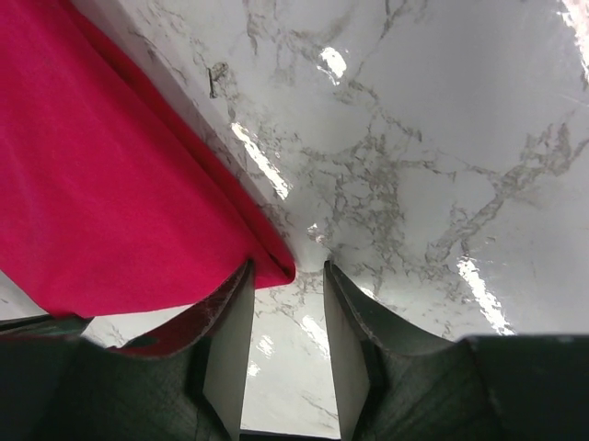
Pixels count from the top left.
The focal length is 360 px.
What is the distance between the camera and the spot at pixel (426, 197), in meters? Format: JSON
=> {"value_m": 0.113}
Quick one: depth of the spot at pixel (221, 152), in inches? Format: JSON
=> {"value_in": 5.3}
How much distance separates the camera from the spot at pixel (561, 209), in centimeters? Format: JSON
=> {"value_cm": 9.9}
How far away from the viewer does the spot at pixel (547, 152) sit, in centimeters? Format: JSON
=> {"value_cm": 9.2}
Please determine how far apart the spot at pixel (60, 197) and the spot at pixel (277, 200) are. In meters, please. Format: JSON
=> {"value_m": 0.118}
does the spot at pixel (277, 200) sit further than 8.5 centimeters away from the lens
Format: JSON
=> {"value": true}
